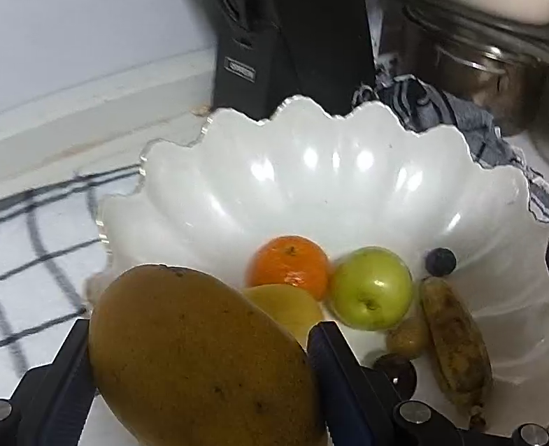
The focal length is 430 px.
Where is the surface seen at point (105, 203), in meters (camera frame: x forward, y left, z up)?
(0.232, 0.096, 0.011)

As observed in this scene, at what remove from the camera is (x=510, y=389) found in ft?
0.639

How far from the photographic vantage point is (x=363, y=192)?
0.331 meters

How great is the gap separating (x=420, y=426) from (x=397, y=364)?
14.9 centimetres

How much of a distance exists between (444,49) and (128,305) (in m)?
0.441

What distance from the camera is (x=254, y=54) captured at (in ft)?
1.180

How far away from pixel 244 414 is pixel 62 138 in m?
0.368

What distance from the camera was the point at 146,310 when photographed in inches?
3.89

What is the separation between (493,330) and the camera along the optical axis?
0.792ft

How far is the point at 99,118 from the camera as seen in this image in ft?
1.278

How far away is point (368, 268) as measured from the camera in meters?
0.232

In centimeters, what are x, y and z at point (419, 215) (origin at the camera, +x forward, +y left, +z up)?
(31.9, -11.3, 0.5)

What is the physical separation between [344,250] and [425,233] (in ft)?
0.214

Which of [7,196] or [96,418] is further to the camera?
[7,196]

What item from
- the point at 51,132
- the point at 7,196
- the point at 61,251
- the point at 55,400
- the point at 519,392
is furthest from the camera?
the point at 51,132

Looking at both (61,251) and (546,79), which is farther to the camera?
(546,79)

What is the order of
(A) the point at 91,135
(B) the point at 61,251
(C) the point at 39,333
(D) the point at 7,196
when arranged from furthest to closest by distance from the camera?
(A) the point at 91,135
(D) the point at 7,196
(B) the point at 61,251
(C) the point at 39,333

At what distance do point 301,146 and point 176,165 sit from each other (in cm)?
9.9

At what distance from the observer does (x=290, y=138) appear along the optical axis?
1.070 ft

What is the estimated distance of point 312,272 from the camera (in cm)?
24.4

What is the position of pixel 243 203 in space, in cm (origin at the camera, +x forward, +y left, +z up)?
(31.6, 2.3, 1.4)

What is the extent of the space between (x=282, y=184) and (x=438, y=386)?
0.184 meters

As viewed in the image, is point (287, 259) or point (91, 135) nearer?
point (287, 259)
